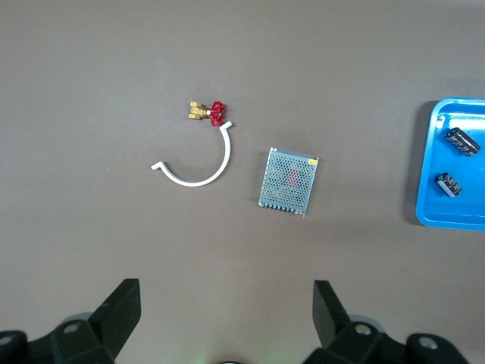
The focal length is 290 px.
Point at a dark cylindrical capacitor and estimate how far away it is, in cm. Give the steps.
Location: (447, 182)
Edge pixels: (440, 174), (458, 195)
Apparent span = sqrt((458 - 440)^2 + (195 - 174)^2) = 28 px
Real span: about 5.5 cm
Distance from the camera = focal length * real span / apparent span = 290 * 5.5 / 28 = 57.0 cm
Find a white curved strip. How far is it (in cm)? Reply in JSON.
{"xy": [159, 166], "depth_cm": 63.5}
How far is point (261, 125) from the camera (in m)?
0.631
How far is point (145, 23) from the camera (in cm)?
61.5
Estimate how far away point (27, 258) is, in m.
0.708
